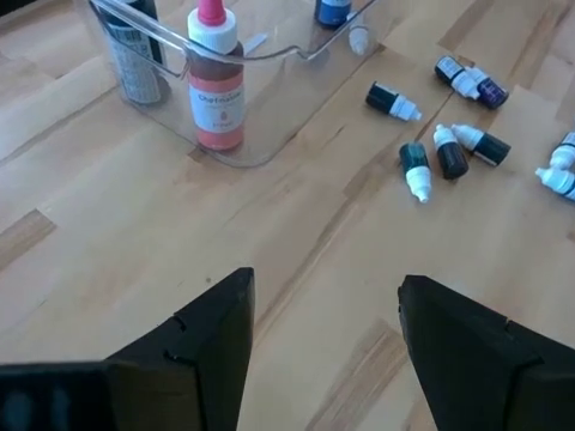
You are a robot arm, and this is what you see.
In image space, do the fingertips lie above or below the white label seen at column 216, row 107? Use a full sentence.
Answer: The fingertips appear below the white label seen at column 216, row 107 in the picture.
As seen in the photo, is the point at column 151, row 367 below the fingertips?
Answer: Yes.
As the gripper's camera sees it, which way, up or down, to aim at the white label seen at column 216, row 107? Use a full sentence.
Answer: In the wrist camera frame, the gripper points at the white label seen at column 216, row 107 by going up.
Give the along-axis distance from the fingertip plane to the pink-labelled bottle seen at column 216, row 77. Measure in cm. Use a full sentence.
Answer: In the pointing direction, the distance still to close between the jaws and the pink-labelled bottle seen at column 216, row 77 is 14.6 cm.
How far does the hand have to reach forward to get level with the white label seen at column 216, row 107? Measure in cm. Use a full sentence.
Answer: The approach depth from the fingertips to the white label seen at column 216, row 107 is about 16.3 cm.
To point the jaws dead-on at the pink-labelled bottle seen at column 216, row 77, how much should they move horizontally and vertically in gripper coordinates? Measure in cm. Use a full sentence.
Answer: To center the pink-labelled bottle seen at column 216, row 77 on the tool axis, the gripper moves 5.7 cm to the left and 5.6 cm up.
